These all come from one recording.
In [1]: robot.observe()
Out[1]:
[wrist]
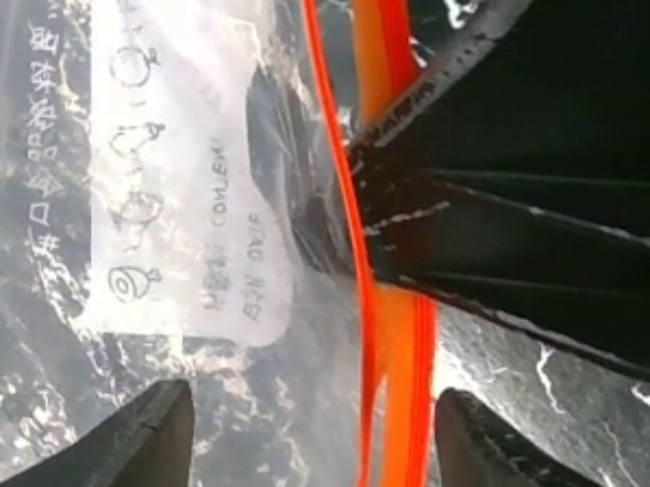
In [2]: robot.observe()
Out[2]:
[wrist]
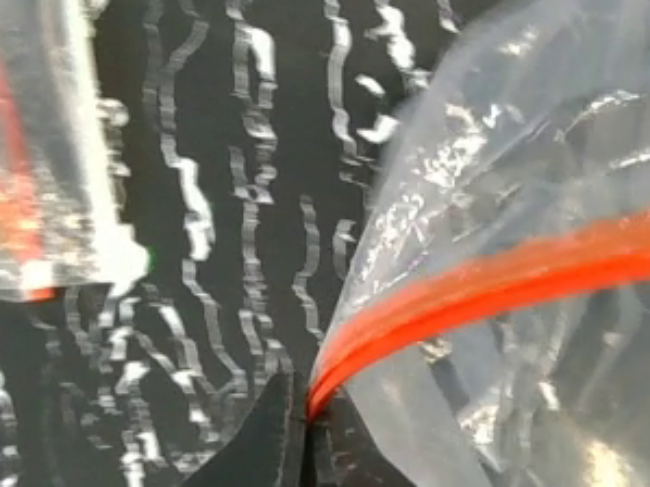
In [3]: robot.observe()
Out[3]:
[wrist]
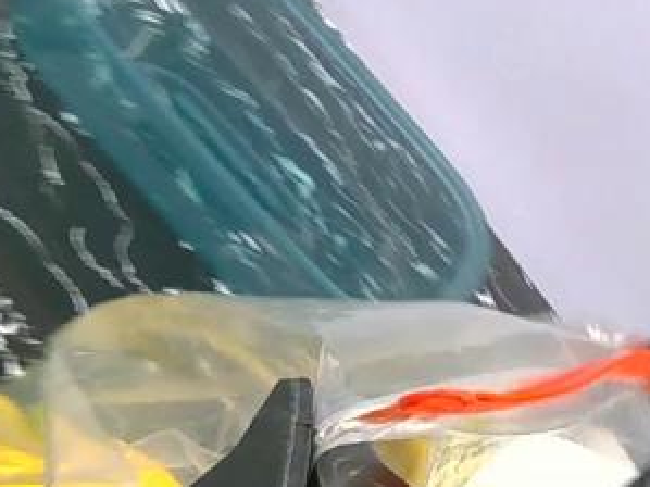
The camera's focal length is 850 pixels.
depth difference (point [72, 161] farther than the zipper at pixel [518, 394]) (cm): 29.4
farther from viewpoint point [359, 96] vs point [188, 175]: point [359, 96]
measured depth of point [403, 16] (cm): 94.0
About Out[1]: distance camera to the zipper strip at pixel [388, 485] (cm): 20.1
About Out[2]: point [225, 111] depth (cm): 42.0
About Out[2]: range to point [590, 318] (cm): 31.3
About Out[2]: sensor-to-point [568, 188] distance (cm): 32.4
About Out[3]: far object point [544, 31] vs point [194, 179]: point [544, 31]
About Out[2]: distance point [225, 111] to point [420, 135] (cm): 10.9
